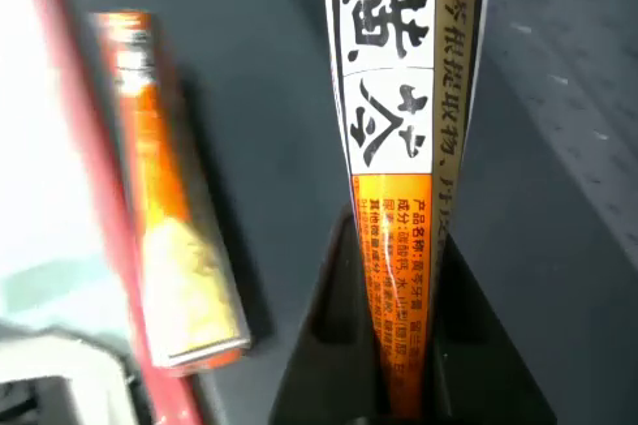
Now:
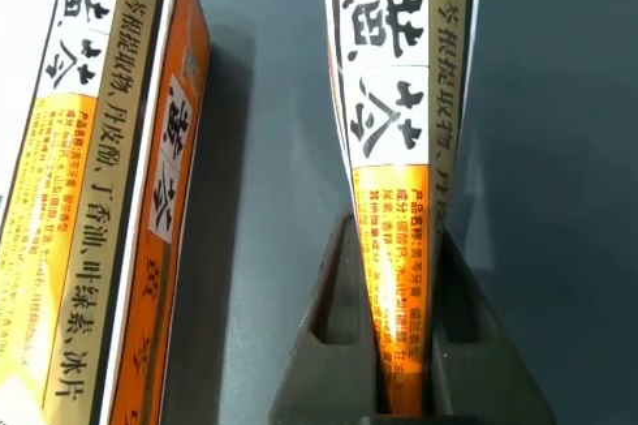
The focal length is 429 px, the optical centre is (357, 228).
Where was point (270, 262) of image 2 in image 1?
[256, 187]
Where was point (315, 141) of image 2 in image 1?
[258, 119]
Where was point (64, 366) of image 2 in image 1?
[188, 208]
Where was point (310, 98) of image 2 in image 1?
[245, 97]
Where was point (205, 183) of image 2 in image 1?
[200, 157]
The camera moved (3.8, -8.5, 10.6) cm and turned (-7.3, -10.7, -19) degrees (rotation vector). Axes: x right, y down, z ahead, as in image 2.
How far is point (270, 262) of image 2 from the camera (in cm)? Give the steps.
Same point in image 1: (256, 187)
Lens distortion: small
Corrected for the turn = (256, 187) rotated by (7.3, 10.7, 19) degrees = (363, 115)
Shift in y = 115 − 262 = -147 px
Pixels from centre = 115 − 228 = -113 px
Depth = (focal length × move down − pixels from centre × move ahead) ÷ shift = (429 × (-8.5) − (-113) × 10.6) ÷ (-147) = (-3646.5 − (-1197.8)) ÷ (-147) = -2448.7 ÷ (-147) = 16.7 cm
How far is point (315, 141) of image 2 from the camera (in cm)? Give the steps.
Same point in image 1: (258, 119)
Lens distortion: small
Corrected for the turn = (258, 119) rotated by (7.3, 10.7, 19) degrees = (387, 48)
Shift in y = 48 − 141 = -93 px
Pixels from centre = 48 − 228 = -180 px
Depth = (focal length × move down − pixels from centre × move ahead) ÷ shift = (429 × (-8.5) − (-180) × 10.6) ÷ (-93) = (-3646.5 − (-1908)) ÷ (-93) = -1738.5 ÷ (-93) = 18.7 cm
